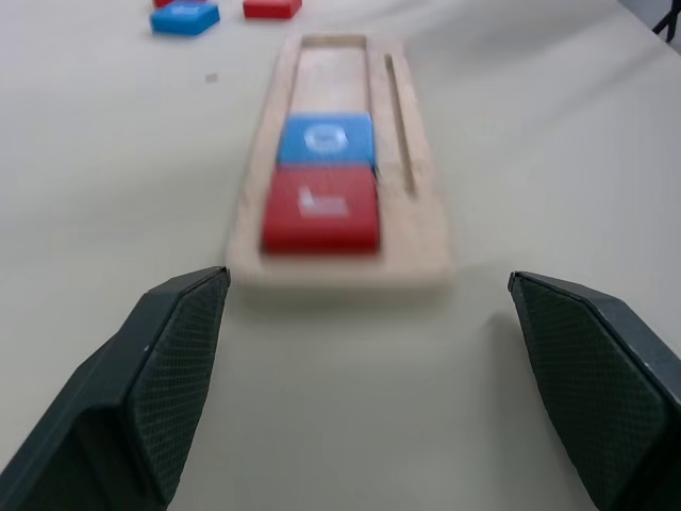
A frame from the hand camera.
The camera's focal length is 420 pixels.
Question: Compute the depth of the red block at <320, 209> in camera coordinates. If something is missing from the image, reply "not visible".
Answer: 10.5 centimeters

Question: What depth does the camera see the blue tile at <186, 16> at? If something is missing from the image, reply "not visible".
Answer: 23.4 centimeters

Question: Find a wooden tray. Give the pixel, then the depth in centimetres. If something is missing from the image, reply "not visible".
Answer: <338, 267>, 10.1 centimeters

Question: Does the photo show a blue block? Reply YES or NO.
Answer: YES

